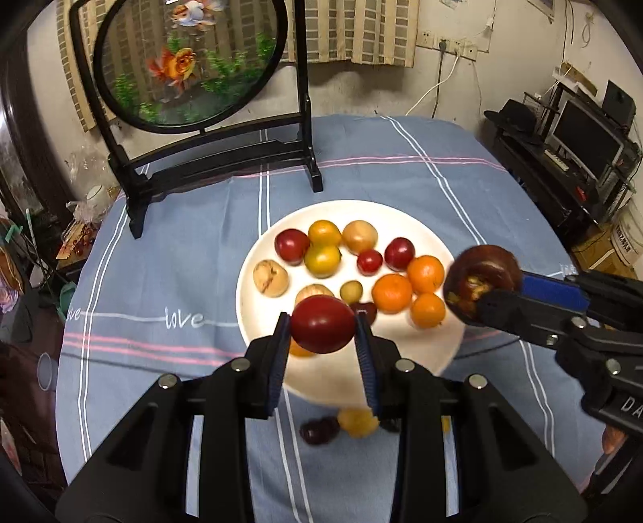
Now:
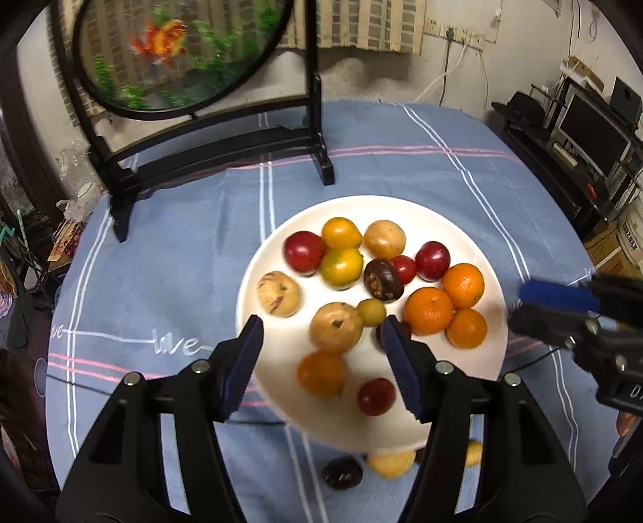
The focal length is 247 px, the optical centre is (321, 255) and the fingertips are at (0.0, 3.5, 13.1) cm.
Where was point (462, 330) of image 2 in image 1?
[422, 310]
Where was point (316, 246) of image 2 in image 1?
[302, 241]
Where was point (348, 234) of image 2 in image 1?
[330, 234]
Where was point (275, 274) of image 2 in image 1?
[268, 262]
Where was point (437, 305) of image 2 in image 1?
[399, 288]
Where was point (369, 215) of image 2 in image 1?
[348, 216]
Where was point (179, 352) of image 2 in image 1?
[187, 325]
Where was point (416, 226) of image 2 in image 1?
[390, 225]
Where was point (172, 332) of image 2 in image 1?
[181, 309]
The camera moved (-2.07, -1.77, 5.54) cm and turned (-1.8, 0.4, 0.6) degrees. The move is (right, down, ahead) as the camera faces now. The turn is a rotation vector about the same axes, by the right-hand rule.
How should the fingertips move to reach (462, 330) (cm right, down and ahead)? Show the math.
In image 1: (422, 310)
Lens distortion: too large to triangulate
Depth by eye ≈ 18.2 cm
Right of the camera ≈ 12.3 cm
Down from the camera ≈ 6.5 cm
From the fingertips = (right, down, depth) - fingertips = (12.3, 6.5, 18.2) - (0.0, 3.5, 13.1) = (12.3, 3.0, 5.1) cm
Between the fingers? no
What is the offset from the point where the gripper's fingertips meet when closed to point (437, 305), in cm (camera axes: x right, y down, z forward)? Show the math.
In image 1: (399, 288)
Lens distortion: too large to triangulate
Depth by eye ≈ 19.1 cm
Right of the camera ≈ 9.9 cm
Down from the camera ≈ 4.3 cm
From the fingertips = (right, down, depth) - fingertips = (9.9, 4.3, 19.1) - (0.0, 3.5, 13.1) = (9.9, 0.8, 6.0) cm
Between the fingers? no
